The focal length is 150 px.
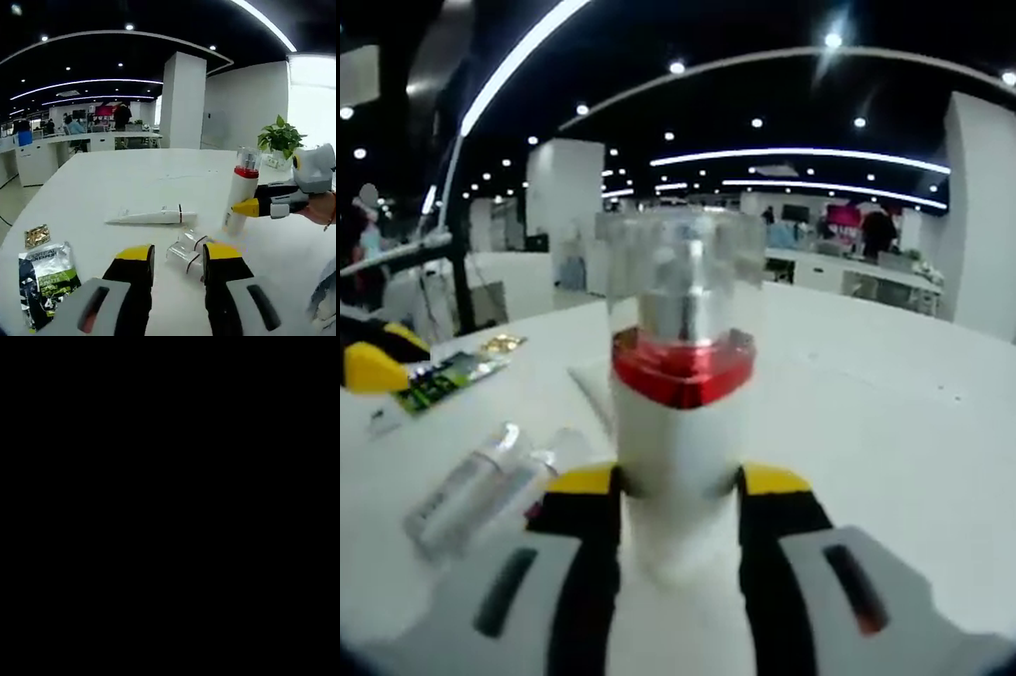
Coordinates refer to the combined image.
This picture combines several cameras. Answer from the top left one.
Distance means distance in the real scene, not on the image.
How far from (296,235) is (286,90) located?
2536 millimetres

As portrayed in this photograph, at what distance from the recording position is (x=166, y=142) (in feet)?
9.760

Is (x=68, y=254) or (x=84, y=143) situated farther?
(x=84, y=143)

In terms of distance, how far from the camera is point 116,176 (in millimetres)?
512

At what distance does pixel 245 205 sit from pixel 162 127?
10.107 ft

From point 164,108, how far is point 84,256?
3.165 metres

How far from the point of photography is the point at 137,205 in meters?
0.336

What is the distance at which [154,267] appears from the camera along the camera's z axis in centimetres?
17.5

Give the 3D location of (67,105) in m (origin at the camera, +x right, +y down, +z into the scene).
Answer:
(-4.054, -2.544, 4.566)

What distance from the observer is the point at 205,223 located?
28.1cm

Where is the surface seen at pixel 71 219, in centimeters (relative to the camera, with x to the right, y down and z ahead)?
(-20.8, 10.5, 25.3)

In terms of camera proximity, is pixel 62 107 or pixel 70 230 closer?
pixel 70 230

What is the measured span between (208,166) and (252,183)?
0.504 meters

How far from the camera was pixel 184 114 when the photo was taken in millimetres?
2761

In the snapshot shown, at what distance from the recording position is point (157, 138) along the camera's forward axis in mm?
2835

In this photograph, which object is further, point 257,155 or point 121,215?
point 121,215

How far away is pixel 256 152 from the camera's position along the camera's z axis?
0.693 feet
